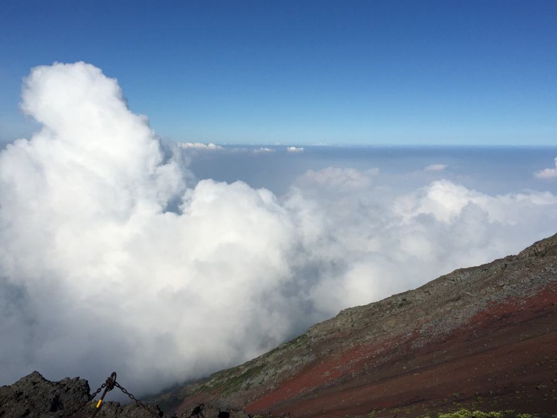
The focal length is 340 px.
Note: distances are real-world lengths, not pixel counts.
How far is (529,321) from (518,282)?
12580 mm

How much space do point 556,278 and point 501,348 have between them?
1709 cm

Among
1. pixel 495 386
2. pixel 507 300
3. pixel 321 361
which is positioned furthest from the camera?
pixel 321 361

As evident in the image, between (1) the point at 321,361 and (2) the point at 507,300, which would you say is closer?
(2) the point at 507,300

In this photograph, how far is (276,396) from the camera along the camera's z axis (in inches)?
1825

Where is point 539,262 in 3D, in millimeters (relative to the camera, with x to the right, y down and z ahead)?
(34264, 6927, 45974)

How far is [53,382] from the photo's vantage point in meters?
21.5

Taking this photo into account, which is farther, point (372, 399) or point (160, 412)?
point (372, 399)

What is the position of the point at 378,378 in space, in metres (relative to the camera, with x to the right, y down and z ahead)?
(9.82, 16.68, 34.22)

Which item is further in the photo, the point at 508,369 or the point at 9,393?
the point at 508,369

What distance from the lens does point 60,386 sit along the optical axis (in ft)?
68.3

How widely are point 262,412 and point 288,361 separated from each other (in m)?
21.3

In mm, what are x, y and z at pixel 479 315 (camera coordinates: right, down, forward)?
(23191, 12258, 40294)

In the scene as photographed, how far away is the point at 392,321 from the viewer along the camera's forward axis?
51.5 meters

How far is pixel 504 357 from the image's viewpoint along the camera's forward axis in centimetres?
2669

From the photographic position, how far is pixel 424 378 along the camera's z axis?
28.2m

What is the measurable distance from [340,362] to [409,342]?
10279 millimetres

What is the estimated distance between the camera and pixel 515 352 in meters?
26.7

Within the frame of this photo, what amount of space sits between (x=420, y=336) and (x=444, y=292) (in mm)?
14268

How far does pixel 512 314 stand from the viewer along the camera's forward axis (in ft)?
120

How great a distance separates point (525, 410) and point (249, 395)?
43.8 meters

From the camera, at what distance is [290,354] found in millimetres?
63037

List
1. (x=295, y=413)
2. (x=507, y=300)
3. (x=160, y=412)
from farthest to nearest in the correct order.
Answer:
(x=507, y=300), (x=295, y=413), (x=160, y=412)
